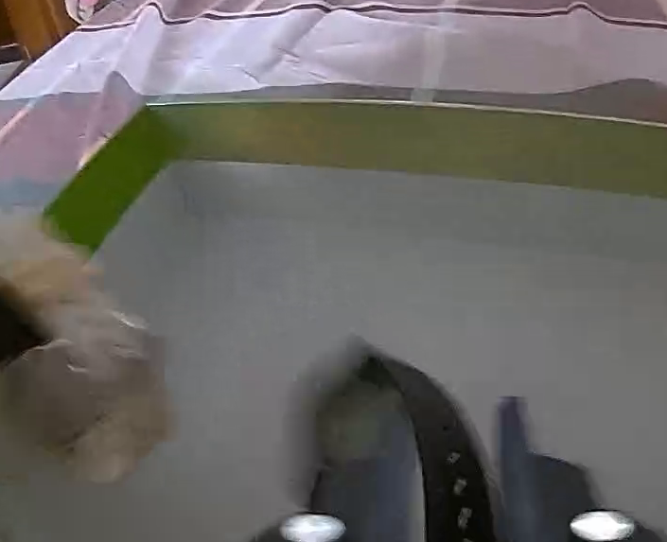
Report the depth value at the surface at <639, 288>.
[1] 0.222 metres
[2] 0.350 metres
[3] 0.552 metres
1
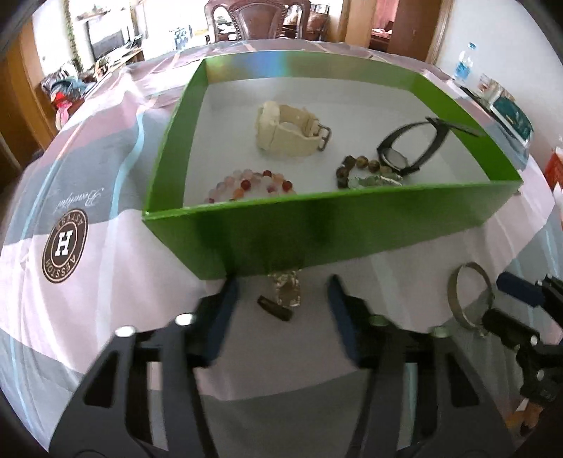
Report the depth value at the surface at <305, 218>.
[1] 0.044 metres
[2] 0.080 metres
2
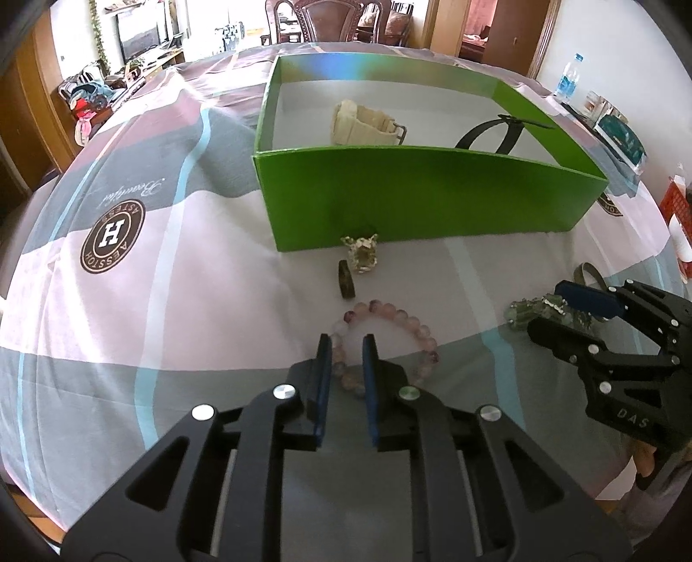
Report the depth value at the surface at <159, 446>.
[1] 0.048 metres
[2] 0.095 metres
1
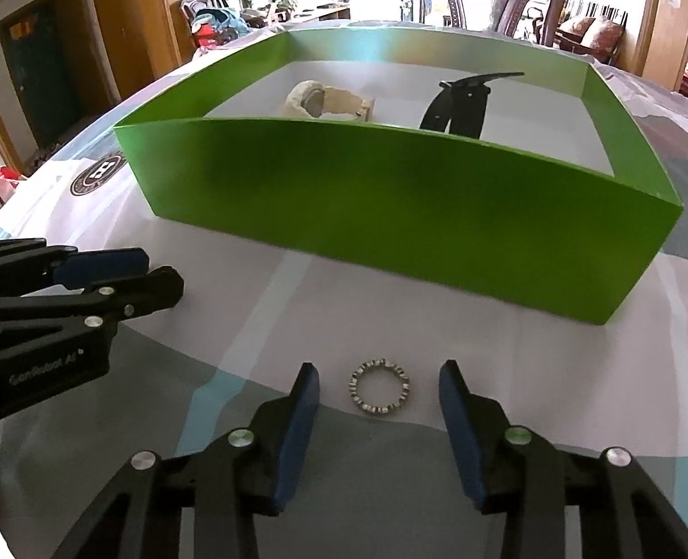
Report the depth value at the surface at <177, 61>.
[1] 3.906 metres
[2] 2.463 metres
2
